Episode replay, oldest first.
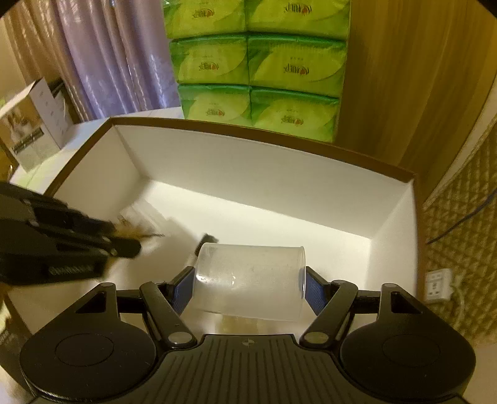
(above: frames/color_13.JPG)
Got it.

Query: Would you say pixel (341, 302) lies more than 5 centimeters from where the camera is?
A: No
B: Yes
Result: B
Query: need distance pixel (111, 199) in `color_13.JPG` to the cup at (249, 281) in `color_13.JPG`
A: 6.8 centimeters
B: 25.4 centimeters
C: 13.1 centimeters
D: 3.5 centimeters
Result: B
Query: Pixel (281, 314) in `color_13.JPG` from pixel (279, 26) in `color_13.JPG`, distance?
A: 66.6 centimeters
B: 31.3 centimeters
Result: B
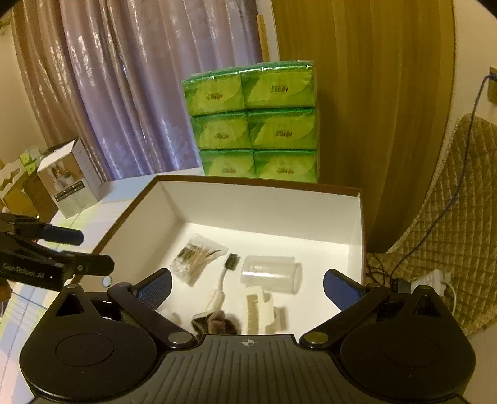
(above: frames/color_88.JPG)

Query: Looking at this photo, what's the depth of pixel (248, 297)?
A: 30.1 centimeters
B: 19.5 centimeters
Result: A
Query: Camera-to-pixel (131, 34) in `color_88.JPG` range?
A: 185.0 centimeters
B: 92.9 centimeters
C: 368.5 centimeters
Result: B
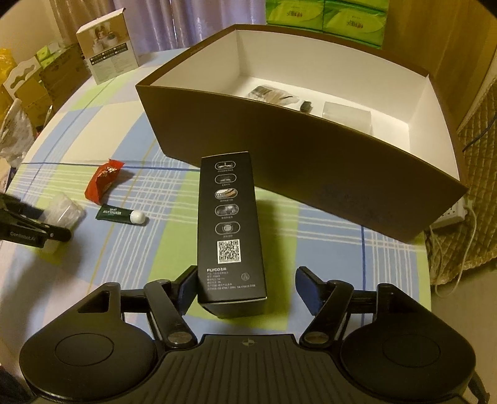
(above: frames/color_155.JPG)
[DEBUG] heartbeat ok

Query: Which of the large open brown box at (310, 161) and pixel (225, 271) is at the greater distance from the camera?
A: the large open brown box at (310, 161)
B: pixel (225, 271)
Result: A
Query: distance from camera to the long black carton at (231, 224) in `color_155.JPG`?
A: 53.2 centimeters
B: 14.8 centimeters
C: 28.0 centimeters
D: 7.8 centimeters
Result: B
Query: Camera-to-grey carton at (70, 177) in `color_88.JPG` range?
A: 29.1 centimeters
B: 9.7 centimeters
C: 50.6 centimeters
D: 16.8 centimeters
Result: C
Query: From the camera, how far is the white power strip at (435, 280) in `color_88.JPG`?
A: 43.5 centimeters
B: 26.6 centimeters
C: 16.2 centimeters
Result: A
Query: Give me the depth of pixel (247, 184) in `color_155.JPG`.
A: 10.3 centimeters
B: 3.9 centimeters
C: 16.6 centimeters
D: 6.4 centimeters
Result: C
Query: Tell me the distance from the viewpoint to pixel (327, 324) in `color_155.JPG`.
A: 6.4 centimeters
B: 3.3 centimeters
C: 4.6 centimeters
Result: A
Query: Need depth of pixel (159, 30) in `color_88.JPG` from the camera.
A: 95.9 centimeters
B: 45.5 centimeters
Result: A
